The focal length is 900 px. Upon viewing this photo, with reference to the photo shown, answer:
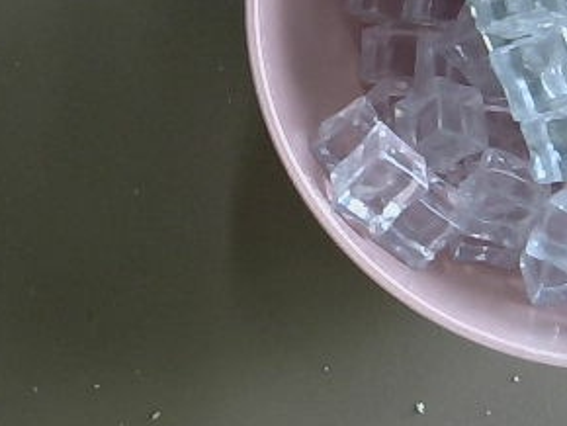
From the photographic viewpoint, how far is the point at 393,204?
28.0cm

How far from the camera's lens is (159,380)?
343 mm

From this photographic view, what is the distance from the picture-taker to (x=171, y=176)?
0.343 metres

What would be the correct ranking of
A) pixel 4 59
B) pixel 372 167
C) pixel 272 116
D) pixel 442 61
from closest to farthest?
pixel 272 116
pixel 372 167
pixel 442 61
pixel 4 59

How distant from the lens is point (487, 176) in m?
0.288

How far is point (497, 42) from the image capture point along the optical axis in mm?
262

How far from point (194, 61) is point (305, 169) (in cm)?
10.3

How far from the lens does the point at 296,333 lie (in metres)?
0.345

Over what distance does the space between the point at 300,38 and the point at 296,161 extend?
0.213 ft

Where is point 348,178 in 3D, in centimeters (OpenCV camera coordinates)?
(2.0, -1.0, 27.4)

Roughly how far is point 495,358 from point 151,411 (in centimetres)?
13.1

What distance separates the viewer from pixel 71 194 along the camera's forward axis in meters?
0.342

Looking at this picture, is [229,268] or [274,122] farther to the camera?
[229,268]

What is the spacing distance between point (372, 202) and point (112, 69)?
4.90 inches

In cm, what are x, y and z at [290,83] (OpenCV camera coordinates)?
(0.2, -4.0, 27.9)

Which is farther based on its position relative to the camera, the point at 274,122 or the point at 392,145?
the point at 392,145

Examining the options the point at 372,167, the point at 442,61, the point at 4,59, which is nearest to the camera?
the point at 372,167

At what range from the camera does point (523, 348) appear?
248 mm

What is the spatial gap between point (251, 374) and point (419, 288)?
0.334 feet

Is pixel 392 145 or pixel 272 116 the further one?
pixel 392 145

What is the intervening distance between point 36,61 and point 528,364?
0.220 m

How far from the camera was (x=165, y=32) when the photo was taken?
343 mm

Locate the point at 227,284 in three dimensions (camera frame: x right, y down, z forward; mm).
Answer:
(-21, 27, 344)
